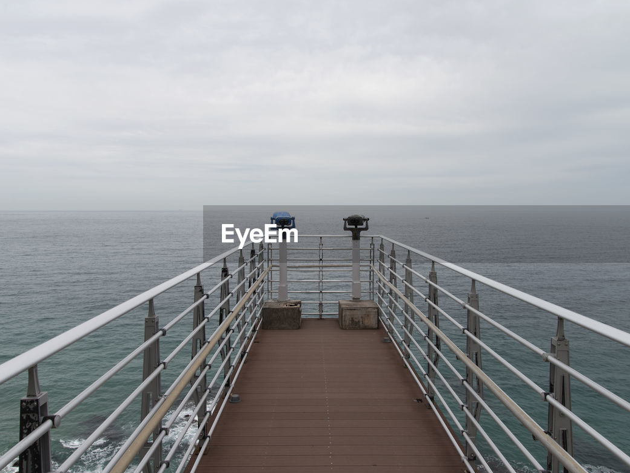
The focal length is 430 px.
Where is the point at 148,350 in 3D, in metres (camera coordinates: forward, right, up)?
(2.28, -0.87, -0.60)

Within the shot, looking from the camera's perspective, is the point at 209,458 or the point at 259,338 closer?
the point at 209,458

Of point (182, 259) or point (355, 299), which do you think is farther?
point (182, 259)

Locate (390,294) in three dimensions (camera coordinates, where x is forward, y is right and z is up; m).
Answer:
(5.73, 1.00, -0.77)

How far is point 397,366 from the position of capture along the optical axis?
5.03 metres

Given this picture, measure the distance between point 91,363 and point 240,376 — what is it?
17198mm

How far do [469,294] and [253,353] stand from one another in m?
3.27

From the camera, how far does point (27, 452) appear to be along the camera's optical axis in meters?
1.31

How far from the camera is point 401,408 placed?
3.99 meters

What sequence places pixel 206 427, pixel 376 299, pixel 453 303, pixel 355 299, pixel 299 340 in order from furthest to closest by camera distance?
pixel 453 303 → pixel 376 299 → pixel 355 299 → pixel 299 340 → pixel 206 427

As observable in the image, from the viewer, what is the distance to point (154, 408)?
2.23 m

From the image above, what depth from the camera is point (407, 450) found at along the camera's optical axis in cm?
331

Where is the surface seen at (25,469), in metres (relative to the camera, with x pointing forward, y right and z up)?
(1.29, -0.86, -0.69)

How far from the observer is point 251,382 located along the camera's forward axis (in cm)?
459

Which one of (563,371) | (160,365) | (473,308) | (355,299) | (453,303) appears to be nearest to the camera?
(563,371)

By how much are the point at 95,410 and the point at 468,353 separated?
16249 millimetres

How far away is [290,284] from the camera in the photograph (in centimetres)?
3561

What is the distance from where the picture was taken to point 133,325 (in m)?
24.4

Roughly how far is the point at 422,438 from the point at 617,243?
90235 mm

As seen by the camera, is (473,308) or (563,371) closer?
(563,371)

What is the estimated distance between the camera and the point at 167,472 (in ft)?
39.7

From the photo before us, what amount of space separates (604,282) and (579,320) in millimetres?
45740

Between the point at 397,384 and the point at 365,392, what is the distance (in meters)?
0.40
